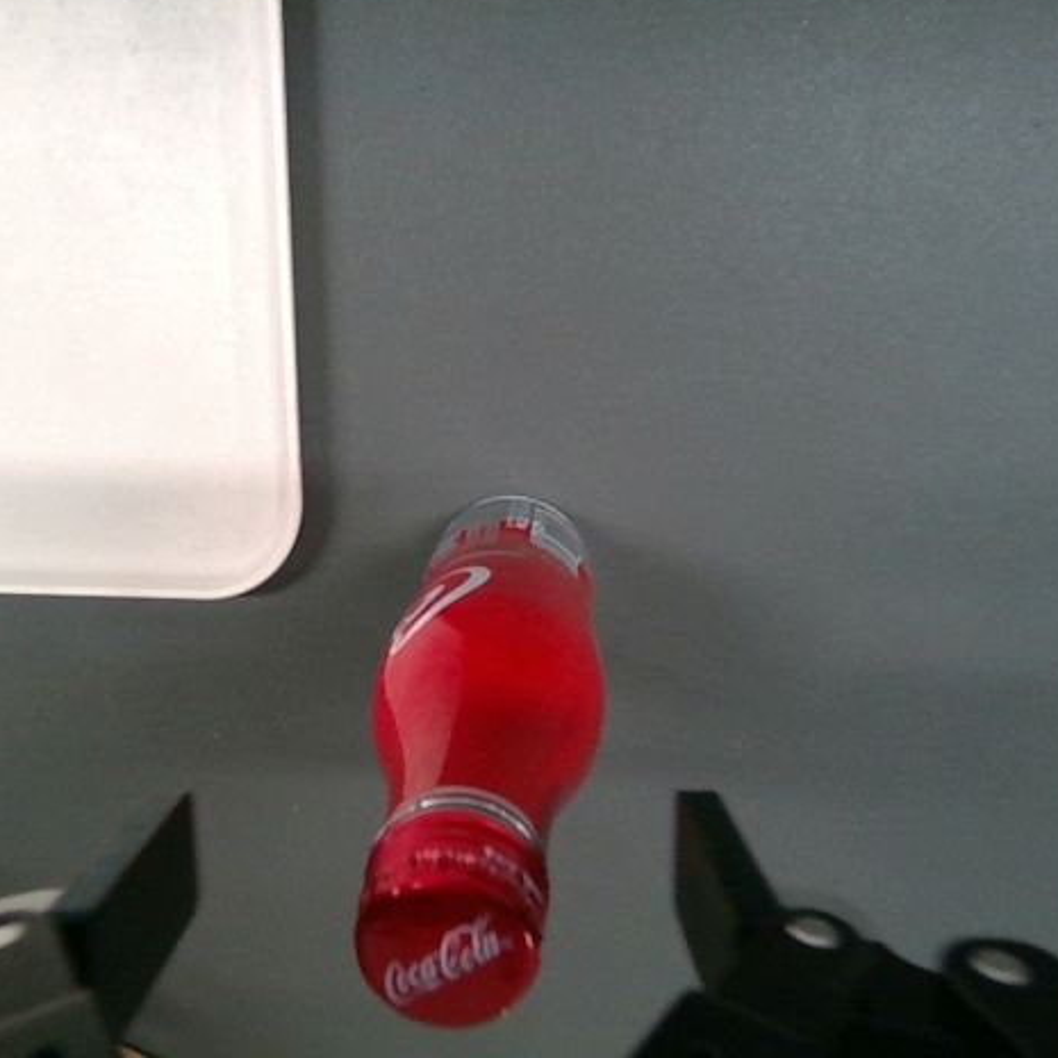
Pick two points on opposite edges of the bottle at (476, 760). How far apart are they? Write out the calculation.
Physical size ~ 4.1 cm
Edges: (378, 751), (586, 772)
Size in the image = sqrt((586 - 378)**2 + (772 - 751)**2) = 209 px
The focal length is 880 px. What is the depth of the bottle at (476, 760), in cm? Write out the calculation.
Distance from the camera = focal length * physical size / size in the image = 880 * 4.1 / 209 = 17.3 cm
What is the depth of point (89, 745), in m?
0.327
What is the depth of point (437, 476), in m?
0.296
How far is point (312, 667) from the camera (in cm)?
31.4
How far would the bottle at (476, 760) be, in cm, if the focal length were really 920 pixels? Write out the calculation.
Distance from the camera = focal length * physical size / size in the image = 920 * 4.1 / 209 = 18.0 cm
